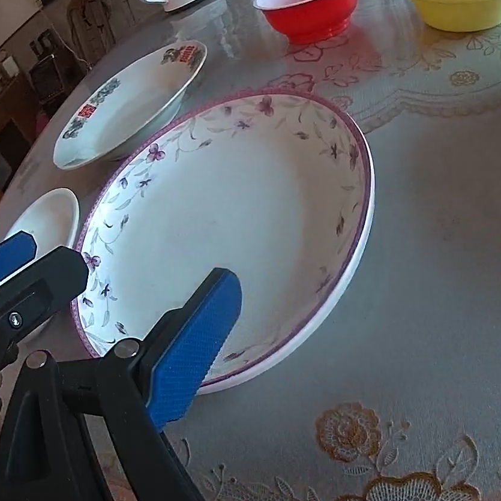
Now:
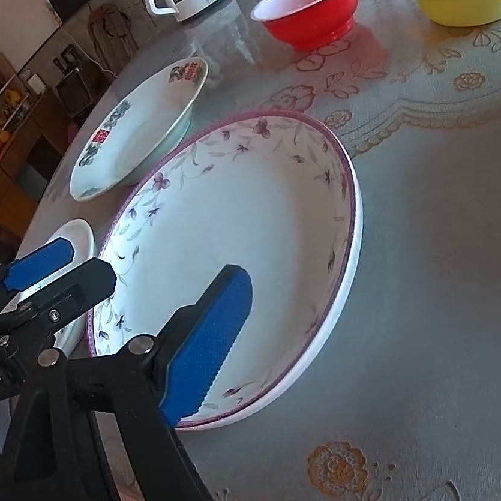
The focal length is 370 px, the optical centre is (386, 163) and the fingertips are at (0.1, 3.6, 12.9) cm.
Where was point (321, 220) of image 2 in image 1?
[328, 191]
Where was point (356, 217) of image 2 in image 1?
[371, 182]
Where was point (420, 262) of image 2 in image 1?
[425, 229]
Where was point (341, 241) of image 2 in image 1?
[352, 206]
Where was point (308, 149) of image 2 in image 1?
[313, 126]
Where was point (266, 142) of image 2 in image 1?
[268, 120]
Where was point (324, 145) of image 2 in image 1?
[332, 121]
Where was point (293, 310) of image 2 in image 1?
[298, 275]
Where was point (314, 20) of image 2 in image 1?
[317, 12]
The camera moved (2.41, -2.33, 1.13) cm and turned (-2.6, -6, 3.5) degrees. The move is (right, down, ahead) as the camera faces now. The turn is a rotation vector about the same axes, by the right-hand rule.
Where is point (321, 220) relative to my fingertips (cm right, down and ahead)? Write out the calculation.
Same point in image 1: (328, 191)
Lens distortion: small
With the camera's turn undone = (328, 191) rotated by (2.6, 6, -3.5) degrees = (369, 176)
Shift in x = 369 - 321 = 48 px
Pixels from centre = 369 - 386 = -17 px
Depth = (focal length · move right - pixels from centre · move ahead) / shift = (370 · 2.41 - (-17) · 1.13) / 48 = (891.7 - (-19.21)) / 48 = 910.91 / 48 = 19.0 cm
Right of the camera = (x - centre x) · depth / focal length = (321 - 386) · 19.0 / 370 = -3.3 cm
Down from the camera = (y - centre y) · depth / focal length = (220 - 163) · 19.0 / 370 = 2.9 cm
From the fingertips = (right, down, depth) - fingertips = (-3.3, 2.9, 19.0) - (0.1, 3.6, 12.9) = (-3.4, -0.7, 6.1) cm
Would closing now pinch that exact spot? no
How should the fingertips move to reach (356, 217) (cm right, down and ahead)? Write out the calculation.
Same point in image 1: (371, 182)
Lens distortion: small
With the camera's turn undone = (371, 182) rotated by (2.6, 6, -3.5) degrees = (410, 165)
Shift in x = 410 - 356 = 54 px
Pixels from centre = 410 - 386 = 24 px
Depth = (focal length · move right - pixels from centre · move ahead) / shift = (370 · 2.41 - 24 · 1.13) / 54 = (891.7 - 27.12) / 54 = 864.58 / 54 = 16.0 cm
Right of the camera = (x - centre x) · depth / focal length = (356 - 386) · 16.0 / 370 = -1.3 cm
Down from the camera = (y - centre y) · depth / focal length = (217 - 163) · 16.0 / 370 = 2.3 cm
From the fingertips = (right, down, depth) - fingertips = (-1.3, 2.3, 16.0) - (0.1, 3.6, 12.9) = (-1.4, -1.3, 3.1) cm
Would closing now pinch that exact spot? no
